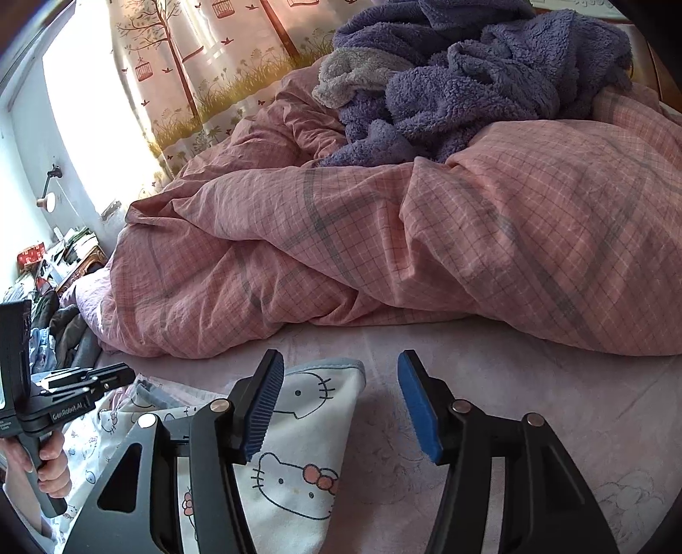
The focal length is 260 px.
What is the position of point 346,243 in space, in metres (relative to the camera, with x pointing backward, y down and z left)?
(-0.155, -0.026, -0.004)

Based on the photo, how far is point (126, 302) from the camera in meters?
0.25

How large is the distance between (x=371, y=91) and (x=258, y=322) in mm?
271

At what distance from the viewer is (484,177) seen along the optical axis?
11.0 centimetres

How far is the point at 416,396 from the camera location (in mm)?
89

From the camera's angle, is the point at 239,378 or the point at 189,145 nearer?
the point at 239,378

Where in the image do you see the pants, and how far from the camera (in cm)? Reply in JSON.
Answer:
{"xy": [311, 426], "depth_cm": 11.9}

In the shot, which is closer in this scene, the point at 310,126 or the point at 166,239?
the point at 166,239

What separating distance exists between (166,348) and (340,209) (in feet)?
0.77

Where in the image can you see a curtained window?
(107,107)

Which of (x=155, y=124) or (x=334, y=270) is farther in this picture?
(x=155, y=124)

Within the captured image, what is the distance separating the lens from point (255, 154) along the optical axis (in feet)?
1.39

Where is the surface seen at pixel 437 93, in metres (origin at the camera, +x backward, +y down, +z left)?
(-0.160, -0.159, -0.079)

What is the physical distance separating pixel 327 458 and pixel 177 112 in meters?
1.32

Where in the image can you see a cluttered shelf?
[56,260]

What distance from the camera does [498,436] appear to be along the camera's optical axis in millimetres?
61

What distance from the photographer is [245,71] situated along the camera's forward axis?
0.69m

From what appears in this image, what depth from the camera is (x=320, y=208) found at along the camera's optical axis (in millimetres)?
157

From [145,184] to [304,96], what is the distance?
101.9 cm

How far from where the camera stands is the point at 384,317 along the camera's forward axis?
185mm
